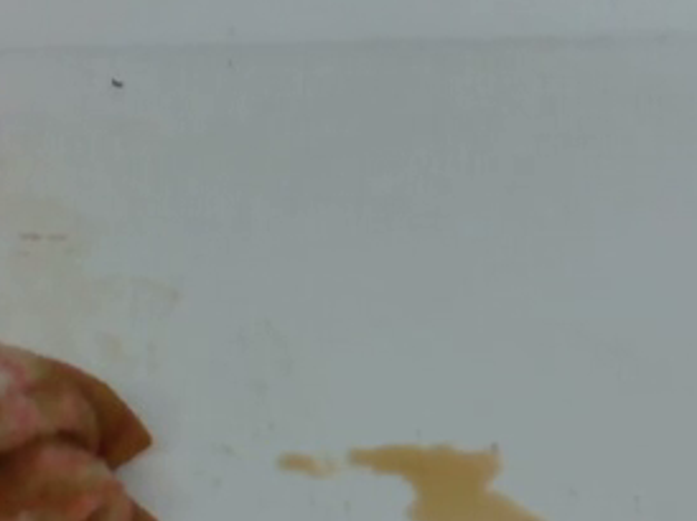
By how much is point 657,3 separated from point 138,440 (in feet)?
0.959

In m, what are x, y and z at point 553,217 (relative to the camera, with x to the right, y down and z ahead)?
(0.068, -0.014, 0.519)

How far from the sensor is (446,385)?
447mm

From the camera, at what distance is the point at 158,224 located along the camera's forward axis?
51.6 centimetres

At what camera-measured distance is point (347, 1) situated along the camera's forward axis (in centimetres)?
59.4

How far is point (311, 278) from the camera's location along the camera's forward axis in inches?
19.35

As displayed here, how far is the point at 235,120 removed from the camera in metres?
0.571

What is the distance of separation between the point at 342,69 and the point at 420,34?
0.033 meters

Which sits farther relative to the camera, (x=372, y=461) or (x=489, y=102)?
(x=489, y=102)

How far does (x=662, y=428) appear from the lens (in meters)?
0.431

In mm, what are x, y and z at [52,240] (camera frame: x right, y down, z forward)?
(-98, -7, 507)

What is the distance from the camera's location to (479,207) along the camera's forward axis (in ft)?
1.723

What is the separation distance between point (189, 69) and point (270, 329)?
0.545 feet

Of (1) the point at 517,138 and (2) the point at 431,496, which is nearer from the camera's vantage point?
(2) the point at 431,496

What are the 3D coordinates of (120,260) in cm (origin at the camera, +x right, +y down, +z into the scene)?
(-7.4, 0.0, 49.9)

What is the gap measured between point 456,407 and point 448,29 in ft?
0.690

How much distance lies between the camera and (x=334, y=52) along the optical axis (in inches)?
24.15

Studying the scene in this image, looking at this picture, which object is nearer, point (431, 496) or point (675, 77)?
point (431, 496)

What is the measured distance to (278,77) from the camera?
1.961 ft

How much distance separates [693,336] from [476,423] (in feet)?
0.256

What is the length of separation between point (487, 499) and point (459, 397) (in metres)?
0.043
